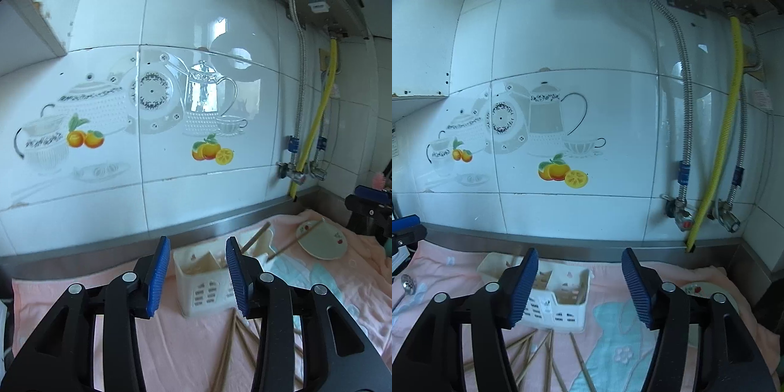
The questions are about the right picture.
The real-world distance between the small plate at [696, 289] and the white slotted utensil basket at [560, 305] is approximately 33cm.
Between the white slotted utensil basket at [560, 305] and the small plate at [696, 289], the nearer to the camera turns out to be the white slotted utensil basket.
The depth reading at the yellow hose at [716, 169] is 30cm.
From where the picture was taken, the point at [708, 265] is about 40cm away.
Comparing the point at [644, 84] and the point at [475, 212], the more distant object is the point at [475, 212].
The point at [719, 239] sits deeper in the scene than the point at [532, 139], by 6cm.
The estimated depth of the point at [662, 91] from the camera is 29cm.
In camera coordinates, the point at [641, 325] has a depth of 31cm.
